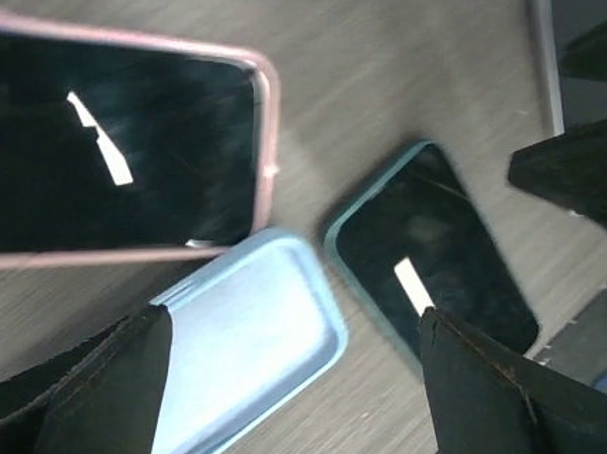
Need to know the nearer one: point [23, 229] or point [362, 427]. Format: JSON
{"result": "point [23, 229]"}

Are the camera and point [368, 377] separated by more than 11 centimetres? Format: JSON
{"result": true}

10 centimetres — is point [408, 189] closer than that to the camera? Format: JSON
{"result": false}

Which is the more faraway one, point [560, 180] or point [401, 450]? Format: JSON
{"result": "point [401, 450]"}

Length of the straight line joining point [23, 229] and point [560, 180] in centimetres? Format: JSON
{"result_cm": 17.3}

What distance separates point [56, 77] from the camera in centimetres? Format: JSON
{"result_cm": 17.4}

